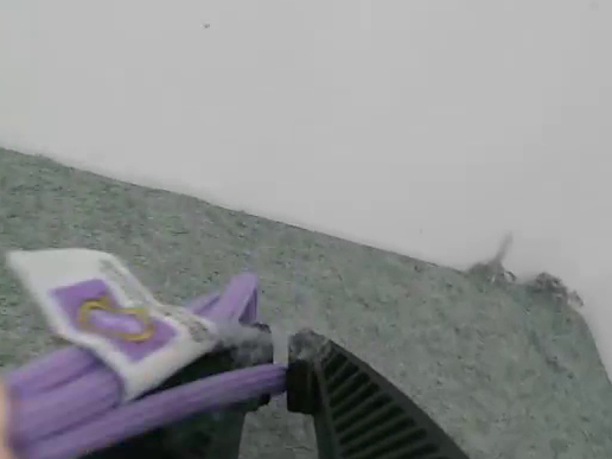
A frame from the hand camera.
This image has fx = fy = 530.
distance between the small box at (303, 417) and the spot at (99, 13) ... Small box not found.
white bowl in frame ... No.
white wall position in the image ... (350, 72)
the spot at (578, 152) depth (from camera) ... 43.9 cm.
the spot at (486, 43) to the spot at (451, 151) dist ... 8.6 cm.
